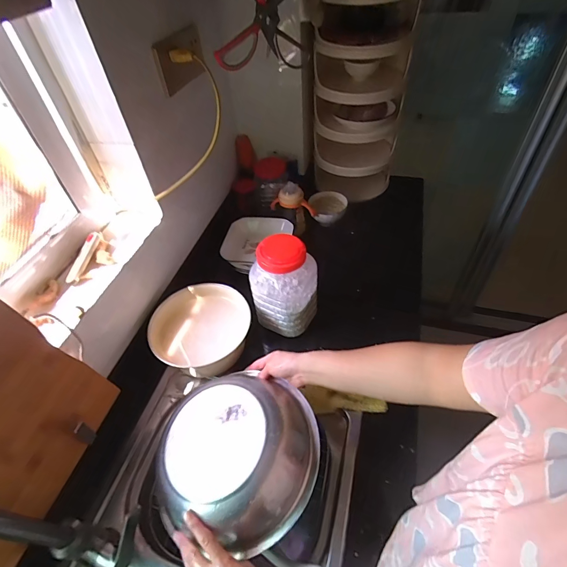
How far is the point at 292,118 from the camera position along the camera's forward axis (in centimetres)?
99.9

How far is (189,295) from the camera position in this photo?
78.1 centimetres

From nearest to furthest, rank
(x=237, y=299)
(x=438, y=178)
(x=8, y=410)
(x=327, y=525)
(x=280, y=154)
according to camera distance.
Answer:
(x=8, y=410) < (x=327, y=525) < (x=237, y=299) < (x=280, y=154) < (x=438, y=178)

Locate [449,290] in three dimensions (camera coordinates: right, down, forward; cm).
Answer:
(78.1, 3.4, 165.6)

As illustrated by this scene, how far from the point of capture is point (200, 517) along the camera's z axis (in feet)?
1.567

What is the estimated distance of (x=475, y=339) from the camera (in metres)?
1.749

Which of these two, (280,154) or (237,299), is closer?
(237,299)

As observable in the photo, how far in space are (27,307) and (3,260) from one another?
0.626ft

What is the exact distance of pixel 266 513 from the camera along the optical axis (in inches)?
20.38

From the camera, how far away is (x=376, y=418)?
652mm

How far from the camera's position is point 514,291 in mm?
1760

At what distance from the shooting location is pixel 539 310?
179.4cm

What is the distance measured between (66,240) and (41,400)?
33.1 centimetres

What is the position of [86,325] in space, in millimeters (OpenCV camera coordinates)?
(-399, 84, 714)

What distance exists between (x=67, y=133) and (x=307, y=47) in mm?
530

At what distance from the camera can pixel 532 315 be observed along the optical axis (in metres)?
1.783

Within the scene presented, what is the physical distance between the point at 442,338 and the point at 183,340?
4.630 ft

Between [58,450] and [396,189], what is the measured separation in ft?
3.996

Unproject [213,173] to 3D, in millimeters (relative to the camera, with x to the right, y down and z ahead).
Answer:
(-211, -329, 1055)

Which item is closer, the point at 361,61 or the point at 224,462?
the point at 224,462

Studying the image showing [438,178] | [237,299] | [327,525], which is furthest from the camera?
[438,178]

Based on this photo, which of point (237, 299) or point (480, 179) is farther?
point (480, 179)

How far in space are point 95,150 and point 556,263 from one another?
2.008m
